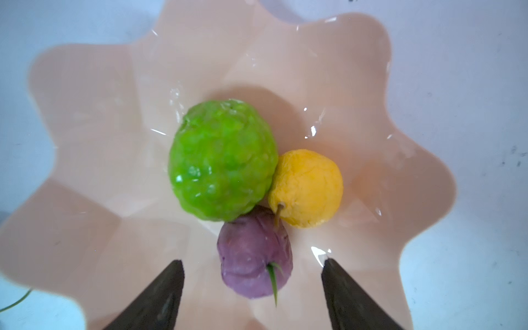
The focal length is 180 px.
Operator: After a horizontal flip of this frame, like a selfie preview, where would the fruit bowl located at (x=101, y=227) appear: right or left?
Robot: Right
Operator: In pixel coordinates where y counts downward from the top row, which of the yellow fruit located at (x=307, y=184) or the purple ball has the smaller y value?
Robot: The yellow fruit
